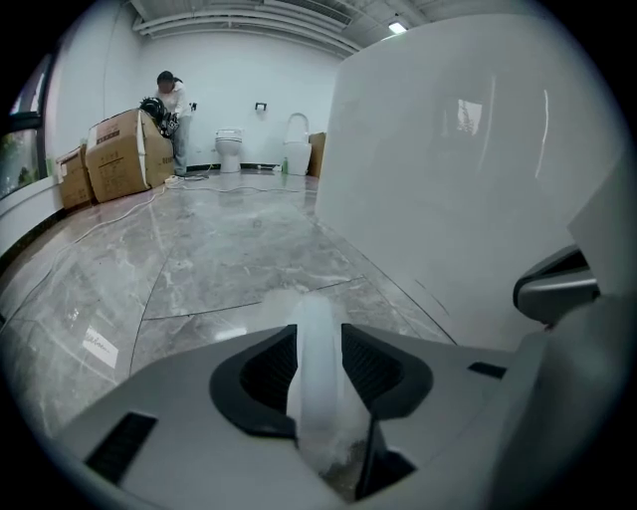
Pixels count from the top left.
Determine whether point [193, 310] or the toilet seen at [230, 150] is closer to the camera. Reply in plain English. Point [193, 310], I think.
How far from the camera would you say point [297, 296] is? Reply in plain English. Approximately 23.5 centimeters.
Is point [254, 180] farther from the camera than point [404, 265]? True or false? true
